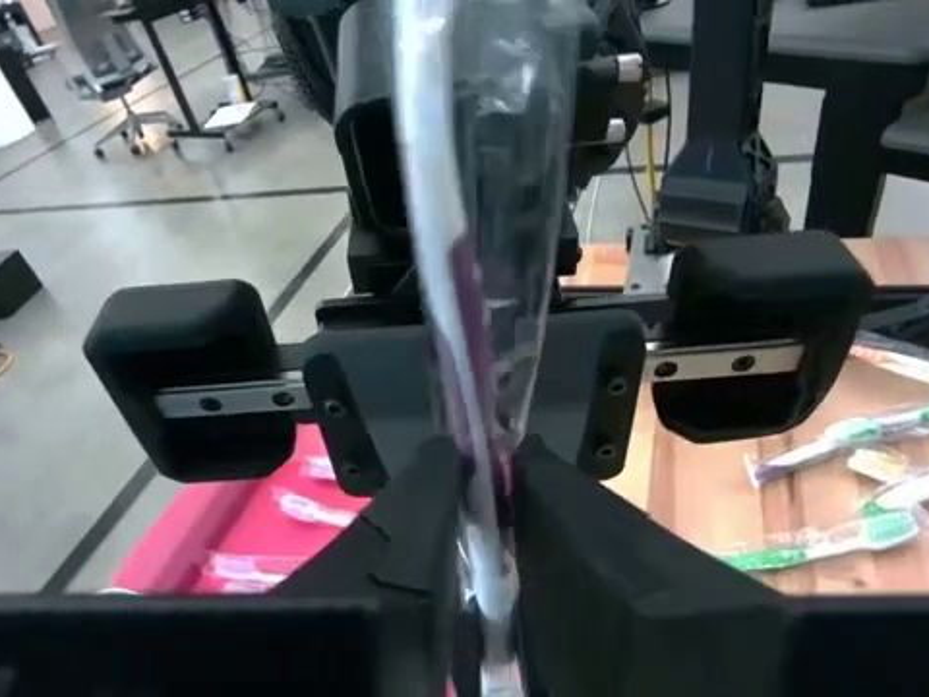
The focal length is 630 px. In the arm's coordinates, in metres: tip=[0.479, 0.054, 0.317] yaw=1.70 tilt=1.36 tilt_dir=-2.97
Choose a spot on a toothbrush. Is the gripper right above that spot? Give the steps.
Toothbrush: at (868, 428)
Where the gripper would land: (485, 463)
Offset right in the image: about 0.253 m
Offset up in the image: about 0.254 m
Image right, in the arm's axes = (cos(yaw), sin(yaw)) = (cos(1.70), sin(1.70)) = (-0.129, 0.992)
Image up, in the arm's axes = (-sin(yaw), cos(yaw)) = (-0.992, -0.129)
Move = offset right * image right + offset up * image up = 0.253 * (-0.129, 0.992) + 0.254 * (-0.992, -0.129) = (-0.285, 0.218) m
New position = tip + move = (0.479, 0.054) + (-0.285, 0.218) = (0.194, 0.272) m
Length of the move = sqrt((-0.285)^2 + 0.218^2) = 0.359 m
Lined up (within 0.02 m)? 0.359 >= 0.02, so no
